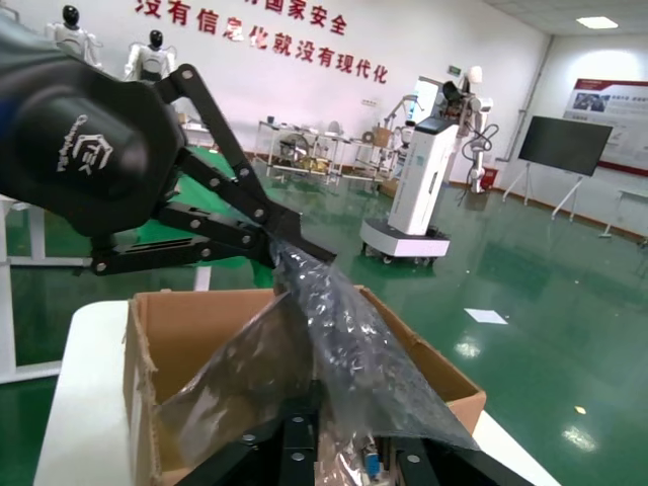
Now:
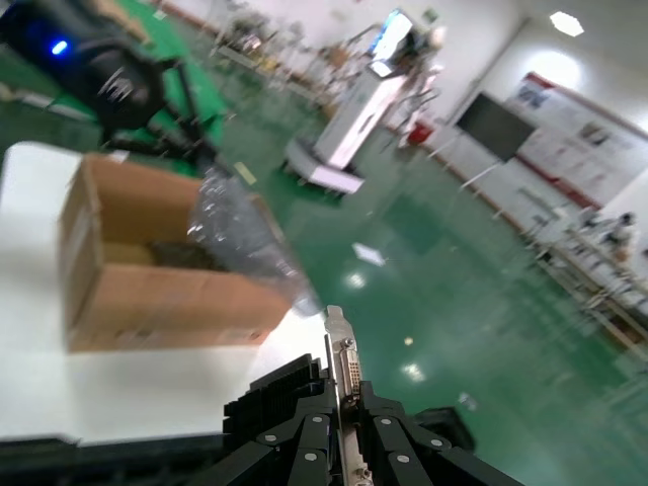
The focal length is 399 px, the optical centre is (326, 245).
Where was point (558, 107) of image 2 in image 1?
[626, 100]
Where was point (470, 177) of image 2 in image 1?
[557, 202]
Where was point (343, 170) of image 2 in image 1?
[426, 235]
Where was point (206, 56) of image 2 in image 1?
[263, 177]
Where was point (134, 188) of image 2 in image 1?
[205, 322]
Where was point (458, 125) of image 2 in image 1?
[520, 157]
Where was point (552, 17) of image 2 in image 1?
[580, 21]
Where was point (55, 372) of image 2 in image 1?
out of view
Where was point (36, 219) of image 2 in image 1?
[101, 394]
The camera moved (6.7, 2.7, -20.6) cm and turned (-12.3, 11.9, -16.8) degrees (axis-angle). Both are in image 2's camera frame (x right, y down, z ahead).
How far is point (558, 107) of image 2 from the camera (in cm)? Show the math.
Match in image 1: (626, 100)
Lens distortion: small
Without the rotation = (626, 100) rotated by (12.3, -11.9, 16.8) degrees = (567, 103)
Parallax in x = 567 - 558 = 9 px, too small to triangulate
Depth by eye: about 647.2 cm
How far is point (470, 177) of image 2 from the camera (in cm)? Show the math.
Match in image 1: (557, 202)
Lens distortion: small
Without the rotation = (557, 202) rotated by (12.3, -11.9, 16.8) degrees = (477, 175)
Parallax in x = 477 - 470 = 7 px, too small to triangulate
Depth by eye: about 723.3 cm
